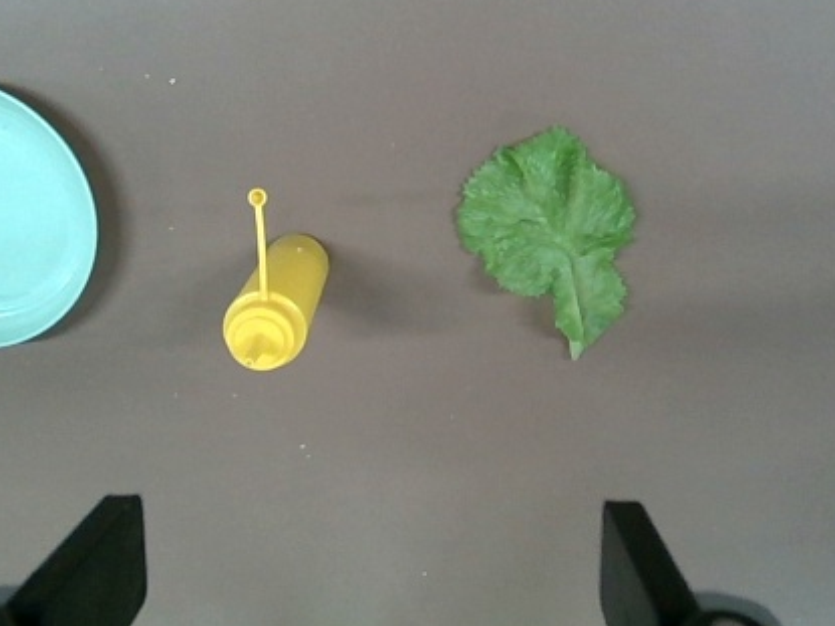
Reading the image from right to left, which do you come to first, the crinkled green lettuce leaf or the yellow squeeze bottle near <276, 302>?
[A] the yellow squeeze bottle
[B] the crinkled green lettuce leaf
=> B
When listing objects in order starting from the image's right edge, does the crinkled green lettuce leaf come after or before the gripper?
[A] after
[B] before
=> B
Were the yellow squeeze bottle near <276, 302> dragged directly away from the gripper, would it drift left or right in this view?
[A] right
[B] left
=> B
